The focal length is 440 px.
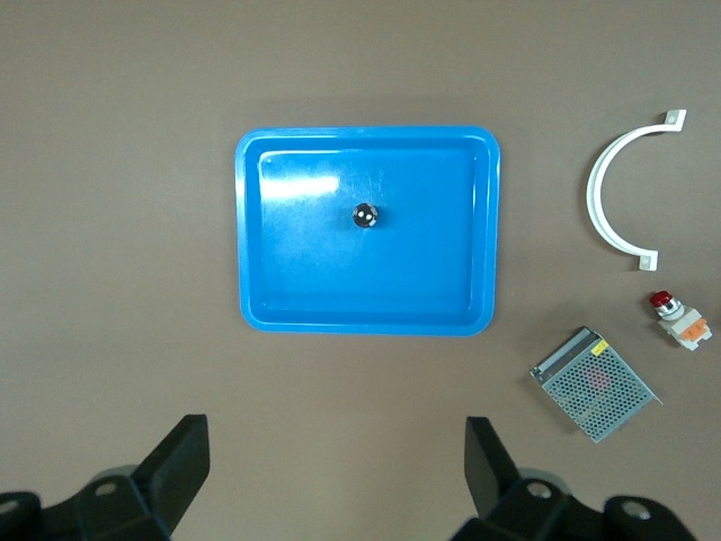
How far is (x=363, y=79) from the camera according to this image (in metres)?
0.560

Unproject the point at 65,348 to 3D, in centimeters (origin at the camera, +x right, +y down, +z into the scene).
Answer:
(-44.1, 10.9, 64.0)

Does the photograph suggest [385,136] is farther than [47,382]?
No

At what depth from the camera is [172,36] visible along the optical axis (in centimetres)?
56.7

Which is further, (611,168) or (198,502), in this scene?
(198,502)

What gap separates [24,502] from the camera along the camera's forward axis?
0.101 metres

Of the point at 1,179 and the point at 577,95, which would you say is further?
the point at 1,179

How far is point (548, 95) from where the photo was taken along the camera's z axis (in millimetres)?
549

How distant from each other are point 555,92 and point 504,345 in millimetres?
334

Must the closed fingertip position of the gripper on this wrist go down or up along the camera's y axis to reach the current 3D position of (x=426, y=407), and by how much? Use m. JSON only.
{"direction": "down", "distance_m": 0.125}

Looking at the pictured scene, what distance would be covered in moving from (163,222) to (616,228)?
0.610 m

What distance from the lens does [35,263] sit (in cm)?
62.4

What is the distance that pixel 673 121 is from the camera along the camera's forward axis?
530 mm

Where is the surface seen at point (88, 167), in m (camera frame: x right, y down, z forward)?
(-0.381, -0.149, 0.599)

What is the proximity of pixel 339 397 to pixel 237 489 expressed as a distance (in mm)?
219

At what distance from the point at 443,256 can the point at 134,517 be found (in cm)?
52.3

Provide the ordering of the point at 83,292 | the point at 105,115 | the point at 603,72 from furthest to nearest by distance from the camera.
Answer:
the point at 83,292, the point at 105,115, the point at 603,72

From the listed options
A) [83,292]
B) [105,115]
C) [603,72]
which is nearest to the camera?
[603,72]

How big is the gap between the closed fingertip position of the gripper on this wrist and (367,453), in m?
0.510

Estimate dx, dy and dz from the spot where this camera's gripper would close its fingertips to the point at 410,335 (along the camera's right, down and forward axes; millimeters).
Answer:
(74, 20, 438)

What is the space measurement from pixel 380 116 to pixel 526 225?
23.9 cm

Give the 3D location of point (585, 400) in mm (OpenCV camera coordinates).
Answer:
(289, 164, 567)

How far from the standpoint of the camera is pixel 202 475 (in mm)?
145

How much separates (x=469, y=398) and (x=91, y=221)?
0.586m

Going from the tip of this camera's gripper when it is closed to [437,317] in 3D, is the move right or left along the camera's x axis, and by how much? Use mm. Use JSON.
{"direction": "right", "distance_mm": 110}

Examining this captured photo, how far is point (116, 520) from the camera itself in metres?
0.094

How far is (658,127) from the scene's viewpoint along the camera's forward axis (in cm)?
52.9
